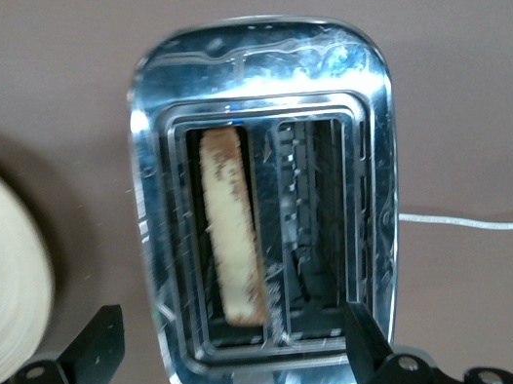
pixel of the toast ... (230, 226)
